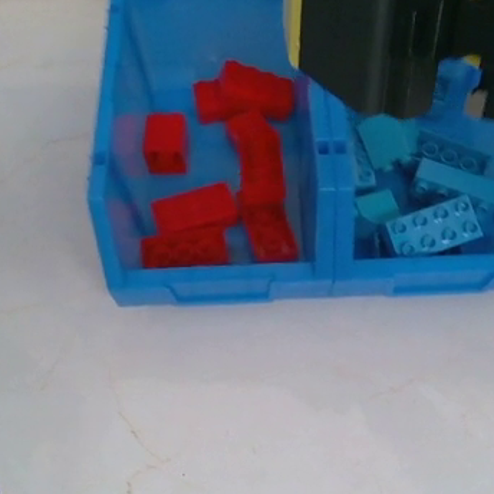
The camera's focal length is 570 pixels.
Question: From the blue plastic tray located at column 175, row 23, is the gripper toward the left or right edge of the image?
[A] left
[B] right
Answer: [B]

Question: Judging by the picture, is the gripper right of the square red plastic brick located at column 165, row 145 or left of it?
[A] right
[B] left
Answer: [A]

Question: To head to the blue plastic tray located at column 175, row 23, should the square red plastic brick located at column 165, row 145 move down or up in the image?
[A] down
[B] up
Answer: [B]

